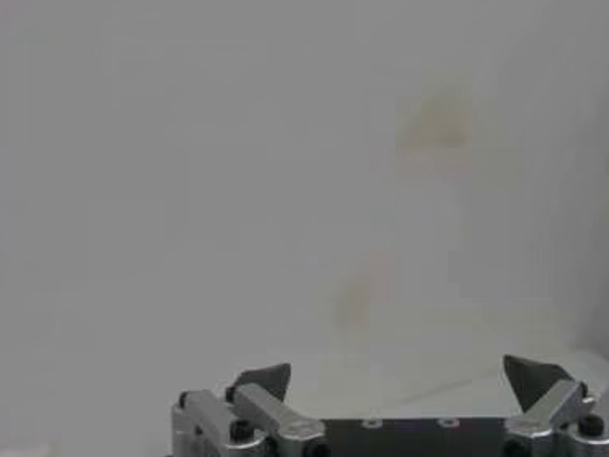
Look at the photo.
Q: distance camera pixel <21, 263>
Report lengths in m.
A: 0.656 m
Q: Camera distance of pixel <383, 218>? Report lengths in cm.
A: 64.0 cm
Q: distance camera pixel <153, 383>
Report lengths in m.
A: 0.655 m
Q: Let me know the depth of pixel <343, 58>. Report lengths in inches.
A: 24.7 in
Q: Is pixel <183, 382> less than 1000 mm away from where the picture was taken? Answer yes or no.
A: yes
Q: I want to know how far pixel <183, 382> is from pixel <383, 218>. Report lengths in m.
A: 0.311 m
